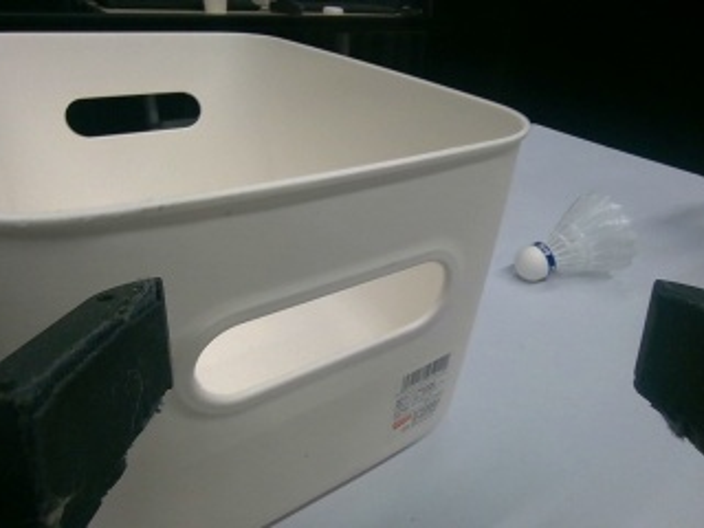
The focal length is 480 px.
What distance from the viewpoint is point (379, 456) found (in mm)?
206

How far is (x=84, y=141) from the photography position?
0.307 m

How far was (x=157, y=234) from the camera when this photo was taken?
0.096m

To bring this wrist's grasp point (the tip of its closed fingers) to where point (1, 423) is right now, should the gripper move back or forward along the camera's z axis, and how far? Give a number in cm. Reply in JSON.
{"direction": "back", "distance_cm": 6.0}

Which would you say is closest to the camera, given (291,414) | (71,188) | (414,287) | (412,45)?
(291,414)

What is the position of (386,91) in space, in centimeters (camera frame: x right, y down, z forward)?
(1.7, -8.6, 23.6)

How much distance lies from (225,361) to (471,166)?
0.603 feet

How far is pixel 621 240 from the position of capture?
1.113ft

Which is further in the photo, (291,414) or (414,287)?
(414,287)

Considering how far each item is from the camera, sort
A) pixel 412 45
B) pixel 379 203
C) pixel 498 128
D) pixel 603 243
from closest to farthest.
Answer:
pixel 379 203, pixel 498 128, pixel 603 243, pixel 412 45

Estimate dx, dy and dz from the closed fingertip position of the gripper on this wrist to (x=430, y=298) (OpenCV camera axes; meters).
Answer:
(0.027, 0.009, 0.122)

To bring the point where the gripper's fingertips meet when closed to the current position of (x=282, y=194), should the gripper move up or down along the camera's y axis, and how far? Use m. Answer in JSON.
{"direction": "up", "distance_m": 0.023}

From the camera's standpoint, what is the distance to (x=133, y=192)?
1.099ft

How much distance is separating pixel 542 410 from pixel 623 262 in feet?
0.528

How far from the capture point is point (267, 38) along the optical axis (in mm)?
317

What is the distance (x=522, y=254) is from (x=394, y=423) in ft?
0.659

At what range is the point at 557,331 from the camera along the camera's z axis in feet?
1.019

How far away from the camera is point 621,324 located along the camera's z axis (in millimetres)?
318

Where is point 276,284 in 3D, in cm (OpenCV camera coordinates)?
(-1.9, 0.5, 12.0)

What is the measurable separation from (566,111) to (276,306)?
3.067 ft

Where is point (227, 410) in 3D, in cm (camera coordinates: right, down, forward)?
(-3.5, 4.2, 13.7)

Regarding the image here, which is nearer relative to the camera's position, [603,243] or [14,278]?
[14,278]

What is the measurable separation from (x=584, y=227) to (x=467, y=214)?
237mm

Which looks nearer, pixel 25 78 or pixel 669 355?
pixel 669 355

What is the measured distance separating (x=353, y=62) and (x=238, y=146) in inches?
5.35

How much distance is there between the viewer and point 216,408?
13.3 centimetres

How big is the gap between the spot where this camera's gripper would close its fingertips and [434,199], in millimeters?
36
